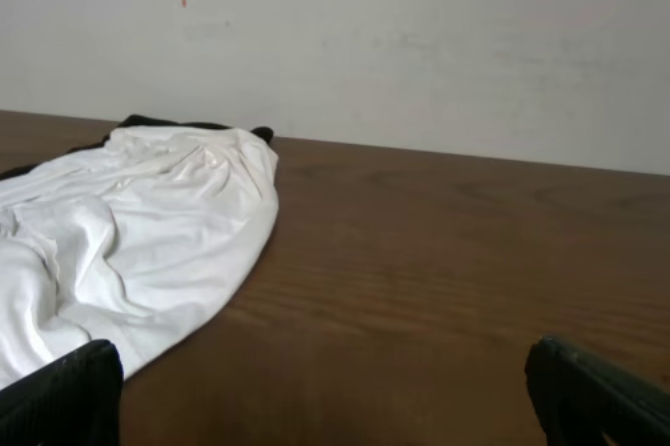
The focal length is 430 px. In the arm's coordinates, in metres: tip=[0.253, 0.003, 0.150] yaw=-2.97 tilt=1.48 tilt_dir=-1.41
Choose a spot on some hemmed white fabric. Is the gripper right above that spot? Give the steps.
Hemmed white fabric: pixel (101, 246)
Where the gripper would land: below the image
Offset right in the image ≈ -0.158 m
Offset up in the image ≈ 0.204 m
Image right, in the arm's axes = (cos(yaw), sin(yaw)) = (cos(-2.97), sin(-2.97)) = (-0.985, -0.171)
Image up, in the arm's axes = (-sin(yaw), cos(yaw)) = (0.171, -0.985)
Move = offset right * image right + offset up * image up = -0.158 * (-0.985, -0.171) + 0.204 * (0.171, -0.985) = (0.191, -0.174) m
New position = tip + move = (0.253, 0.003) + (0.191, -0.174) = (0.444, -0.171) m
Length of the move = sqrt(0.191^2 + (-0.174)^2) = 0.258 m
Lined up (within 0.02 m)? 0.258 >= 0.02, so no
